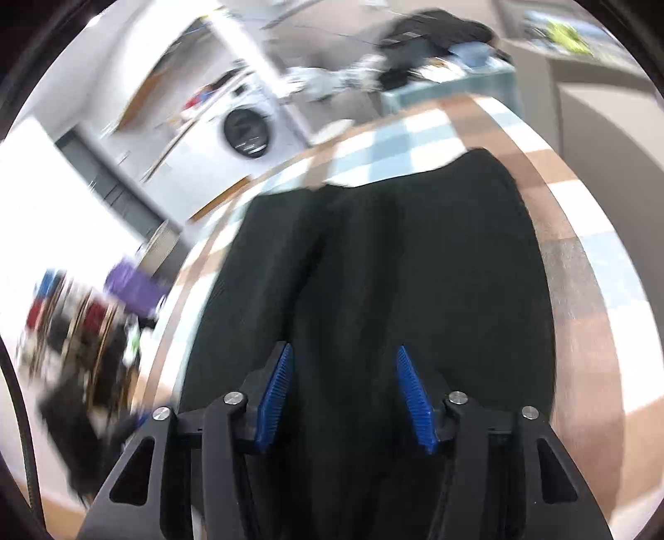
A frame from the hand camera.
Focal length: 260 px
<question>Is it the case that the point at (247, 157) lies farther from the camera than the point at (264, 308)?</question>
<answer>Yes.</answer>
<question>Give the depth of the point at (538, 180) relative to the camera. I need it in inches. A rough figure will do. Just the number.</question>
<answer>7</answer>
<question>which is deeper the point at (232, 202) or the point at (404, 260)</question>
<answer>point at (232, 202)</answer>
<question>Distance between the point at (232, 202) and the point at (247, 157) please
I need it in inches. A rough figure will do. Just the number.</question>
<answer>72</answer>
<question>How far is the point at (541, 204) from me, looking through this camera, in inches? A rough figure will do. Just the number.</question>
<answer>6</answer>
<question>Depth to the point at (494, 194), please. I need it in inches. A rough figure will do. Just the number.</question>
<answer>7</answer>
